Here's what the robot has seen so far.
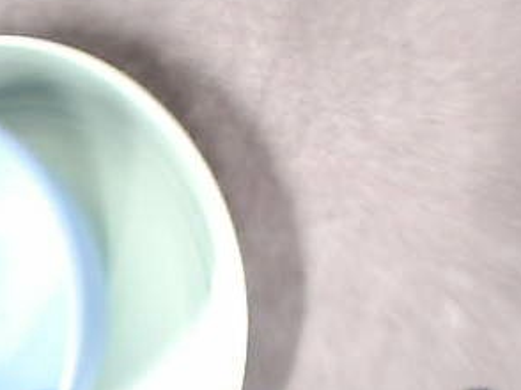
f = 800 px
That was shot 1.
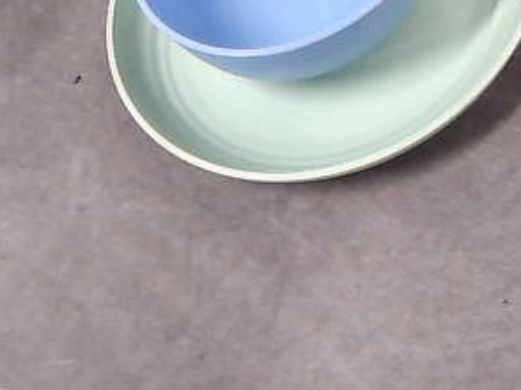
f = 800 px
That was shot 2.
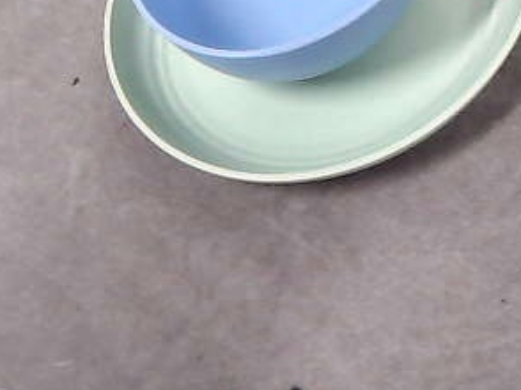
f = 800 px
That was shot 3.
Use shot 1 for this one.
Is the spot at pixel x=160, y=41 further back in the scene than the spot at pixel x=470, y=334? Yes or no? yes
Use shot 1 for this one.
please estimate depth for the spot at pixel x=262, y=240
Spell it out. two hundred seventy millimetres
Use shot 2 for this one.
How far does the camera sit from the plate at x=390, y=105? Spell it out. three hundred forty-four millimetres
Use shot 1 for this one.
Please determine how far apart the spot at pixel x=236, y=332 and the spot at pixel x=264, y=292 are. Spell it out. twenty-five millimetres
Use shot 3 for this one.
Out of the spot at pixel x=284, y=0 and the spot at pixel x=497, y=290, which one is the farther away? the spot at pixel x=284, y=0
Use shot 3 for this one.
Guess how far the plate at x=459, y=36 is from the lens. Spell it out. three hundred forty-seven millimetres
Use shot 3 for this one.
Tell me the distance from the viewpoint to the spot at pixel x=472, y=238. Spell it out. three hundred fifteen millimetres
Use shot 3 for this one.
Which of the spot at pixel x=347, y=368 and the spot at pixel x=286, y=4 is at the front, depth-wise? the spot at pixel x=347, y=368
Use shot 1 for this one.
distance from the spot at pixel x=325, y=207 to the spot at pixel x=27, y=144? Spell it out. one hundred eighteen millimetres
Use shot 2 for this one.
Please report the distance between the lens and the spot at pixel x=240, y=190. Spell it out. three hundred fifty-seven millimetres
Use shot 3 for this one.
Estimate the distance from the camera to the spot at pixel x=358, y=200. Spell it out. three hundred thirty-seven millimetres
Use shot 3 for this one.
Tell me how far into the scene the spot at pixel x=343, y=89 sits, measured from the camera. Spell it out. three hundred fifty-six millimetres
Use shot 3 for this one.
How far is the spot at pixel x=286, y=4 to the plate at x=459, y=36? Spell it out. eighty-three millimetres
